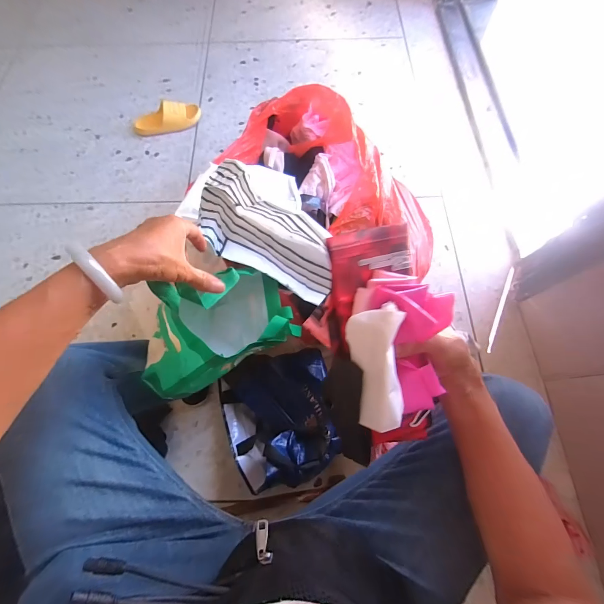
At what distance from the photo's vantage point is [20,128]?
3.743 ft

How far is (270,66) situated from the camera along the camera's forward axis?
50.45 inches

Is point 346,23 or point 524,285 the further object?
point 346,23

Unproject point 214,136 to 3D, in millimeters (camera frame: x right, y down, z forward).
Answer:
(-344, -649, 1133)

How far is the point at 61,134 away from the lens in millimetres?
1134

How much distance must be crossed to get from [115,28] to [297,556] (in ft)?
6.975

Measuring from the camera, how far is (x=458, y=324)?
0.872 m

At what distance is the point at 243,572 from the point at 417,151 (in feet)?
4.037

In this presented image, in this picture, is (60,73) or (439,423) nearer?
(439,423)

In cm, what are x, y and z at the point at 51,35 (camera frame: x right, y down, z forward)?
(-117.7, -125.4, 135.7)

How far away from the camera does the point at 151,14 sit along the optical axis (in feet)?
4.762

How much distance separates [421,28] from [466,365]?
179.1 cm

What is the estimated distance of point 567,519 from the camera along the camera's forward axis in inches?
26.87

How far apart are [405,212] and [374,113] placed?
0.579m

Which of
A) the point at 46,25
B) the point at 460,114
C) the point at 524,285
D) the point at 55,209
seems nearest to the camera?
the point at 524,285

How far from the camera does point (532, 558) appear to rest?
26.7 cm

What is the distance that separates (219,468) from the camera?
0.728 m

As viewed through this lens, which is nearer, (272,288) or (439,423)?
(439,423)

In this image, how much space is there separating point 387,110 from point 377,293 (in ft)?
3.920

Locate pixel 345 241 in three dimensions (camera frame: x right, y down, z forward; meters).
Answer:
(0.042, -0.059, 0.280)

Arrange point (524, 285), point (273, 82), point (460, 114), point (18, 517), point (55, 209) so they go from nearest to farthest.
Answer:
1. point (18, 517)
2. point (524, 285)
3. point (55, 209)
4. point (460, 114)
5. point (273, 82)

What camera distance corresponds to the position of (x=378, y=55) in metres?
1.317

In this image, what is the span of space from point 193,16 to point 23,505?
6.597 feet
